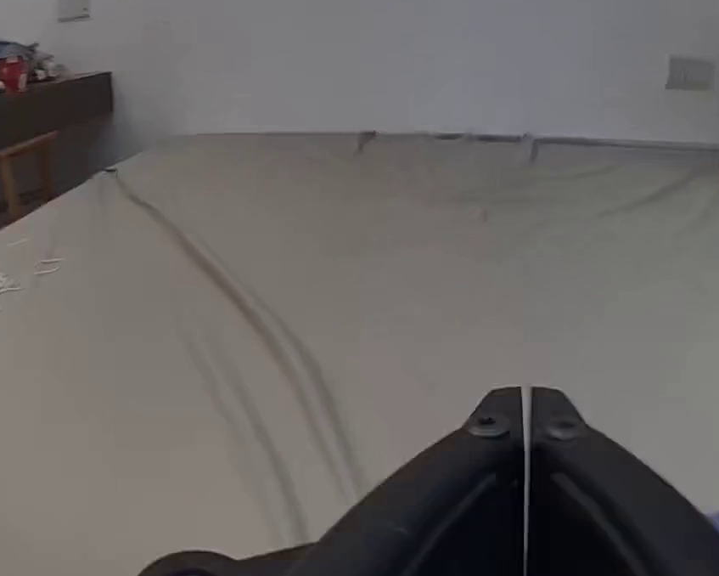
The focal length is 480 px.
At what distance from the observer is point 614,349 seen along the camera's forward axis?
455mm

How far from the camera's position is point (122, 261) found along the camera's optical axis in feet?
2.386

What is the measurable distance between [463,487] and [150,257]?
2.444 ft

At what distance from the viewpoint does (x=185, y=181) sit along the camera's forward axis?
108.8 centimetres

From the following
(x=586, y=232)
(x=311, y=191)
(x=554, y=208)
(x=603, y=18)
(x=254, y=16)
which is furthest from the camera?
(x=254, y=16)

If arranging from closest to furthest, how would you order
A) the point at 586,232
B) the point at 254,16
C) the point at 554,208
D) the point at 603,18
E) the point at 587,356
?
1. the point at 587,356
2. the point at 586,232
3. the point at 554,208
4. the point at 603,18
5. the point at 254,16

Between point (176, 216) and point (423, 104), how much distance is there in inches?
33.03

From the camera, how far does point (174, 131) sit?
5.173 ft

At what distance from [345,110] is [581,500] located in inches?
58.40

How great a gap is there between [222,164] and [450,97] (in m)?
0.692

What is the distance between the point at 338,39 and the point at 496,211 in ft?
2.787

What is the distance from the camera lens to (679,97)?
1.199 meters

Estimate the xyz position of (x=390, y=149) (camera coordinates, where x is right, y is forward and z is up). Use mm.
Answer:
(77, 1270, 370)

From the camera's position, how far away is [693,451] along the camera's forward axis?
1.045 feet

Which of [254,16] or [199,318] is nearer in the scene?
[199,318]

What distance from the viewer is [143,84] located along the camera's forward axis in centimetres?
151.7

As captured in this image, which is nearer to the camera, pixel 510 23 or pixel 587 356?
pixel 587 356

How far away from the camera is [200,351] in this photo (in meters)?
0.527

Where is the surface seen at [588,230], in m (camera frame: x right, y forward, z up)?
(0.373, 0.726, 0.087)

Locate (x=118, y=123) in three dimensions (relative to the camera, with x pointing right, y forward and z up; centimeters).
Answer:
(-91.3, 160.6, 52.3)

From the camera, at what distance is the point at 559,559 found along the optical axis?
0.258 feet

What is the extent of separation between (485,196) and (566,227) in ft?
0.664

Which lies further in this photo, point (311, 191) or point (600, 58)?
point (600, 58)
